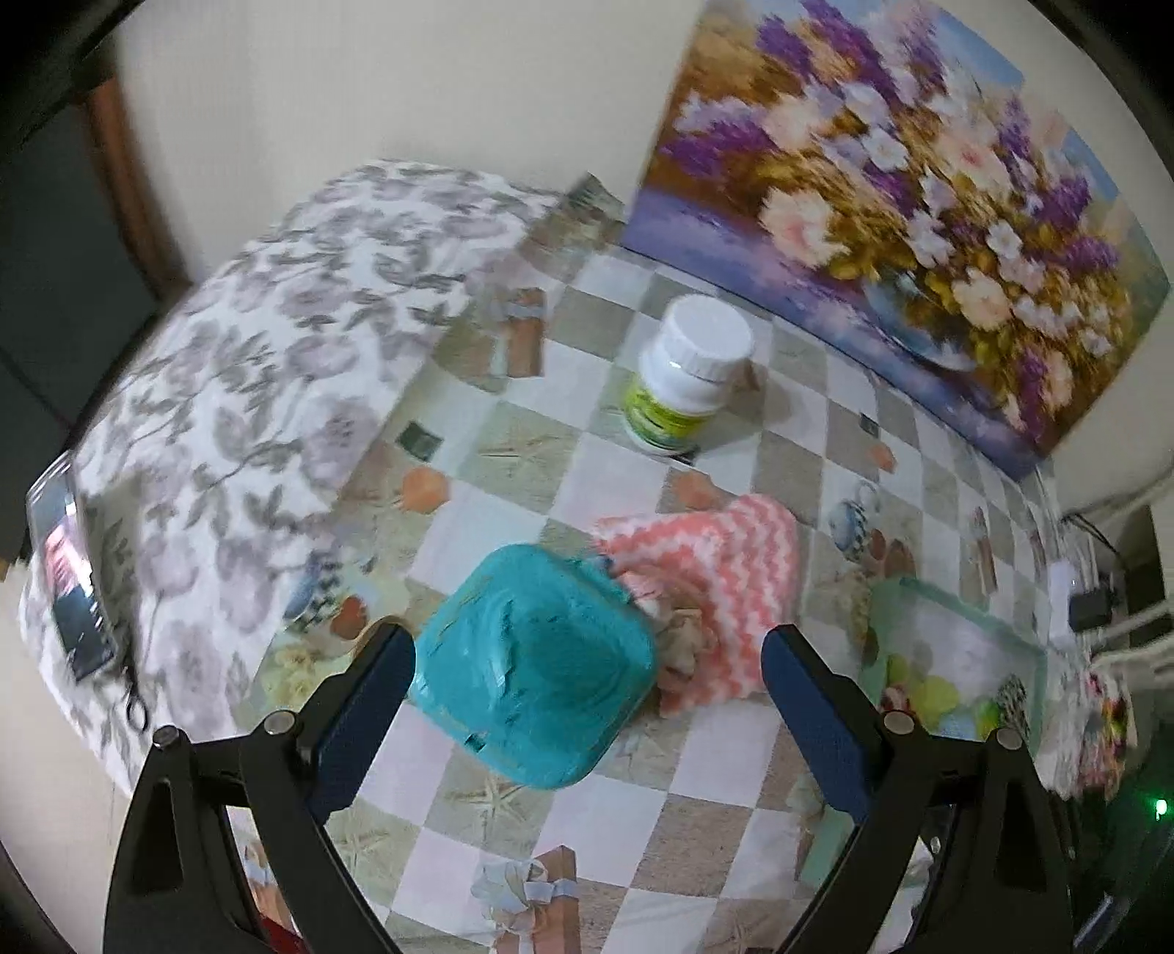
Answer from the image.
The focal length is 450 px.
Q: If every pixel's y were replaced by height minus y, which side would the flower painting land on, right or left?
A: right
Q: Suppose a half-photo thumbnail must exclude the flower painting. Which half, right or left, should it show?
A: left
